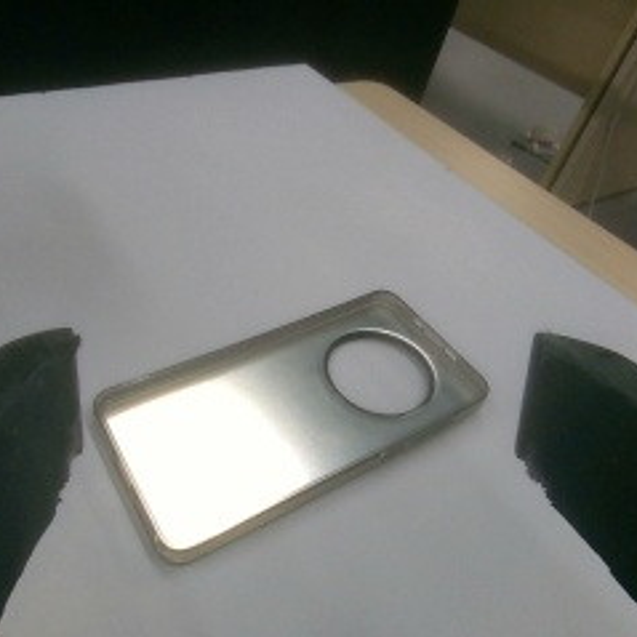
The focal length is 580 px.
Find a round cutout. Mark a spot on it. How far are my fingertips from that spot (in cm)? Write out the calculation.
Where the fingertips would meet: pixel (293, 354), depth: about 11.2 cm
Round cutout: pixel (379, 371), depth: about 28.1 cm
Ahead = object depth - fingertip depth = 28.1 - 11.2 = 16.9 cm
Right of the fingertips: about 5.5 cm
Down from the fingertips: about 1.8 cm
Distance = sqrt(ahead^2 + right^2 + down^2) = sqrt(16.9^2 + 5.5^2 + 1.8^2) = 17.9 cm
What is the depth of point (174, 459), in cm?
23.2
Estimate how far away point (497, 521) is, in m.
0.23
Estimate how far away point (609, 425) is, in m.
0.08
